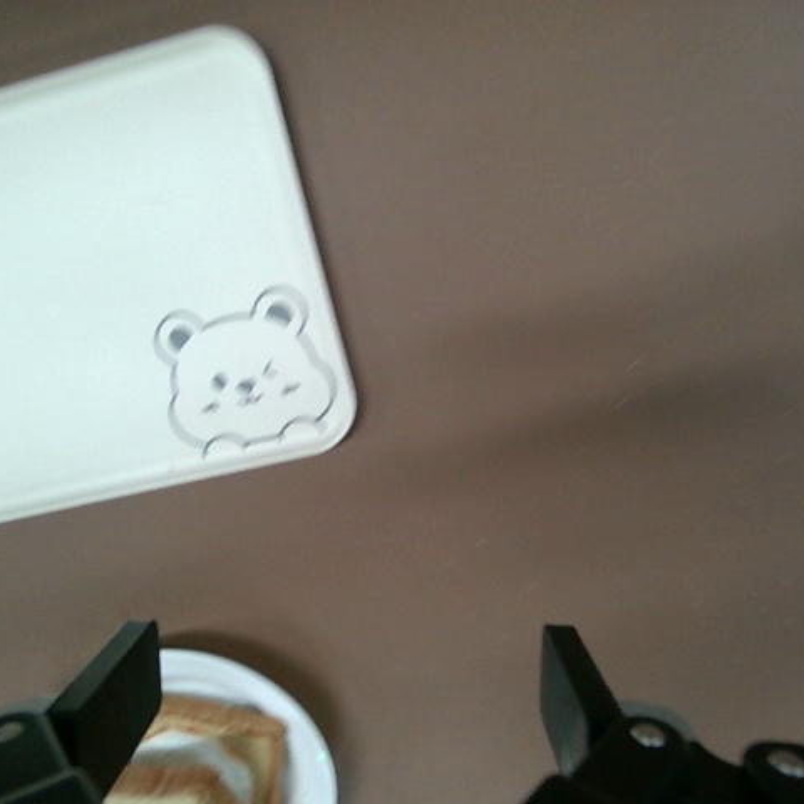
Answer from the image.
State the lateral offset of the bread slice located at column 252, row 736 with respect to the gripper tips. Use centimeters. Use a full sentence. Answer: To line the gripper up with the bread slice located at column 252, row 736, it needs to move 9 cm to the left.
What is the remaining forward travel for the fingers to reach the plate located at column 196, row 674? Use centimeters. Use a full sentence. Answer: The approach depth from the fingertips to the plate located at column 196, row 674 is about 28 cm.
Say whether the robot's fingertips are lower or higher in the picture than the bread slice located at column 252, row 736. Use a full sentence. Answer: In the picture, the robot's fingertips appear higher than the bread slice located at column 252, row 736.
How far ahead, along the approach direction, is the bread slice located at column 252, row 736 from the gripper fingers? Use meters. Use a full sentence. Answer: The fingertips would come level with the bread slice located at column 252, row 736 after a forward move of 0.27 m.
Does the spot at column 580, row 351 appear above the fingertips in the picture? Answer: Yes.
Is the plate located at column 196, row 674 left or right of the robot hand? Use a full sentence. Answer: Compared with the jaws, the plate located at column 196, row 674 is off to the left.
